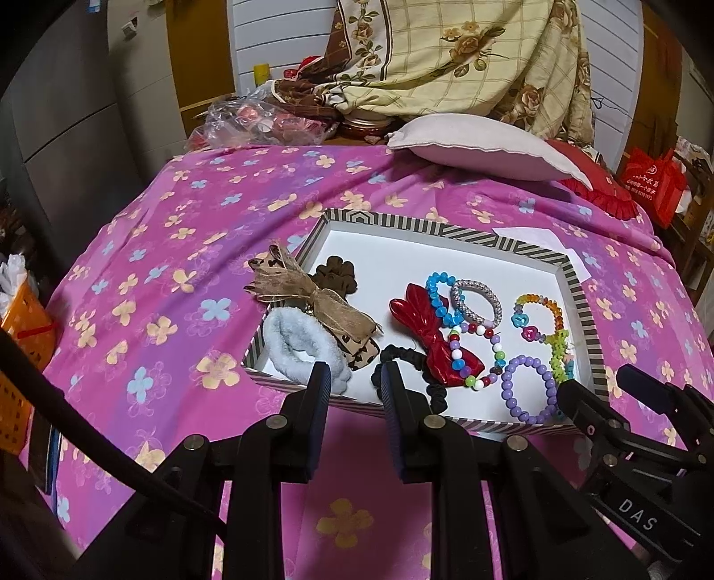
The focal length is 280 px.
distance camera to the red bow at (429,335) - 23.4 cm
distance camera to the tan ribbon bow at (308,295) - 23.9 cm
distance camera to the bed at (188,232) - 38.3 cm
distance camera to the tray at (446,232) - 32.1 cm
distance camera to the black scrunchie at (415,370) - 23.3 cm
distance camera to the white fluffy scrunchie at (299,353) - 20.2 cm
